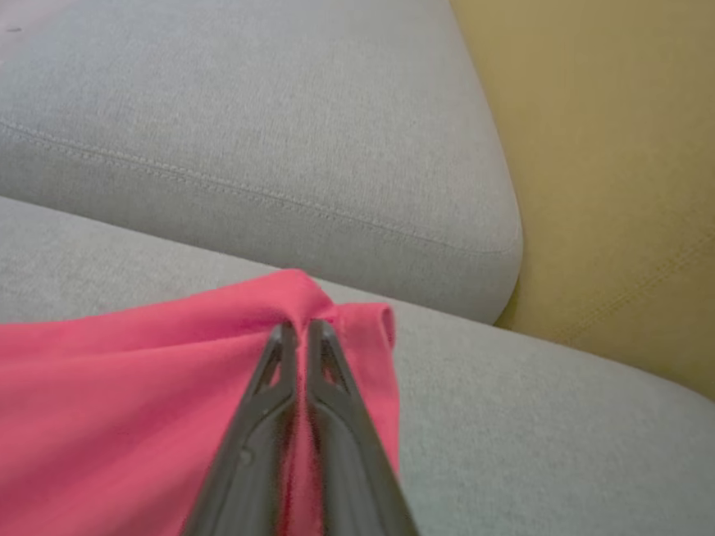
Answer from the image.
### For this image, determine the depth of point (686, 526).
Point (686, 526) sits about 22.9 cm away.

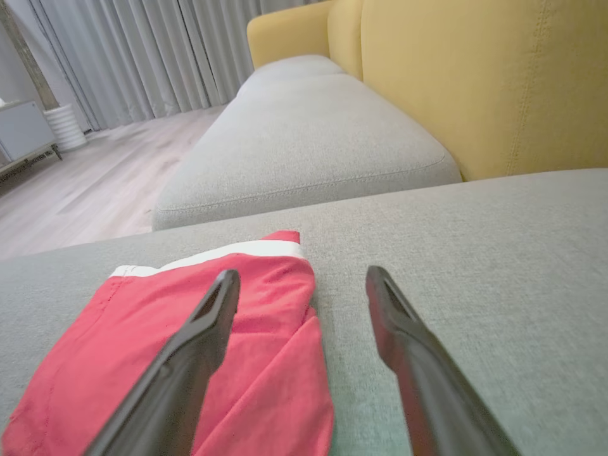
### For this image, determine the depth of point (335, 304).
Point (335, 304) sits about 21.6 cm away.

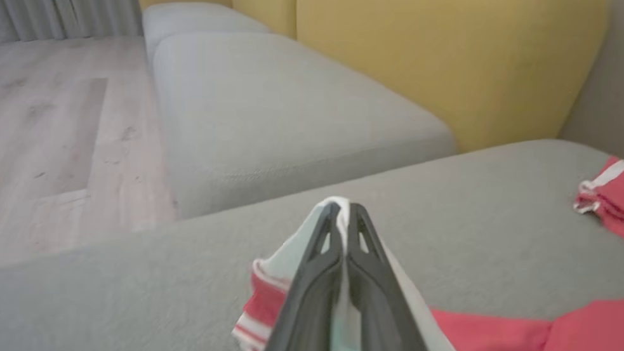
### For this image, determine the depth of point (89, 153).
Point (89, 153) sits about 119.3 cm away.

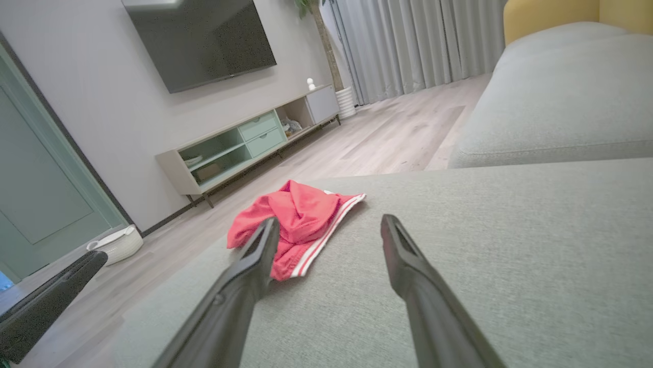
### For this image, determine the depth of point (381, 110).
Point (381, 110) sits about 309.7 cm away.

